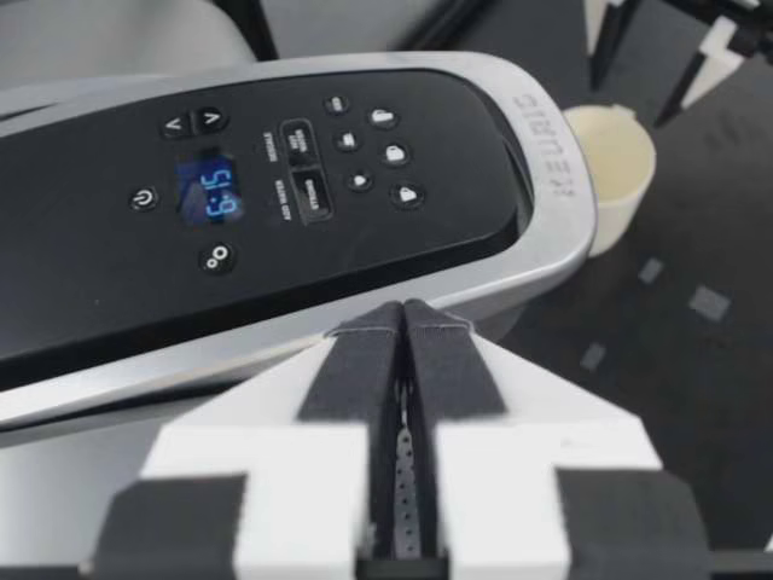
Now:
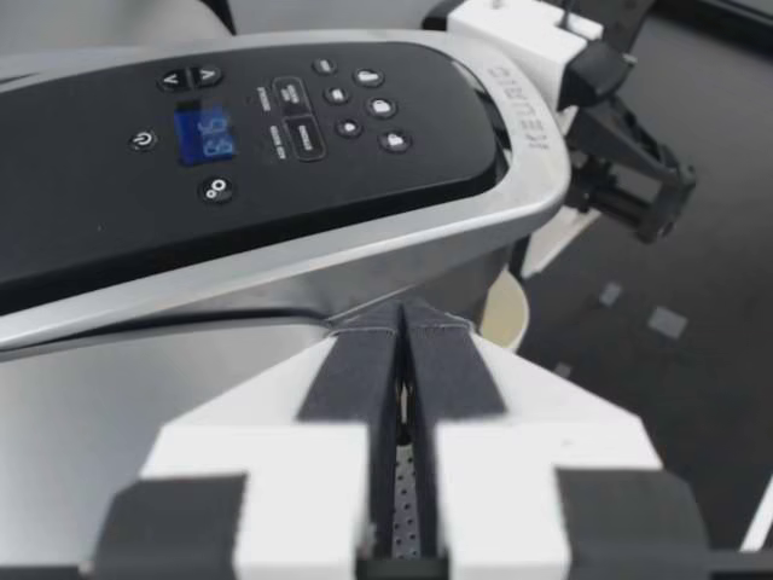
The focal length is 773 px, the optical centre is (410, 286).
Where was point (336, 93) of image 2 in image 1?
[347, 138]
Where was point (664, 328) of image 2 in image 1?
[706, 309]
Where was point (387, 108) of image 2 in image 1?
[400, 155]
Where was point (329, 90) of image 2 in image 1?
[339, 134]
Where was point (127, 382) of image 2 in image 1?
[128, 467]
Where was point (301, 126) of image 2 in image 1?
[308, 180]
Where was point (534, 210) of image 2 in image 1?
[556, 269]
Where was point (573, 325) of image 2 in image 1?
[610, 304]
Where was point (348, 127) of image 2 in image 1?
[358, 180]
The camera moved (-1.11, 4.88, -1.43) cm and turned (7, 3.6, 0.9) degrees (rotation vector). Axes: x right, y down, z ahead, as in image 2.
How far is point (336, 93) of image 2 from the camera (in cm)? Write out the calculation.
In image 1: (347, 138)
Lens distortion: small
Corrected for the turn = (347, 138) rotated by (-7, -3.6, -0.9) degrees = (298, 235)
Shift in y = 235 − 93 = 142 px
Pixels from centre = 235 − 286 = -51 px
Depth = (focal length × move down − pixels from centre × move ahead) ÷ shift = (773 × 4.88 − (-51) × (-1.43)) ÷ 142 = (3772.24 − 72.93) ÷ 142 = 3699.31 ÷ 142 = 26.1 cm
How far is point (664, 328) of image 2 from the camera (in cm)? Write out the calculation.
In image 1: (706, 309)
Lens distortion: small
Corrected for the turn = (706, 309) rotated by (-7, -3.6, -0.9) degrees = (655, 399)
Shift in y = 399 − 328 = 71 px
Pixels from centre = 399 − 286 = 113 px
Depth = (focal length × move down − pixels from centre × move ahead) ÷ shift = (773 × 4.88 − 113 × (-1.43)) ÷ 71 = (3772.24 − (-161.59)) ÷ 71 = 3933.83 ÷ 71 = 55.4 cm
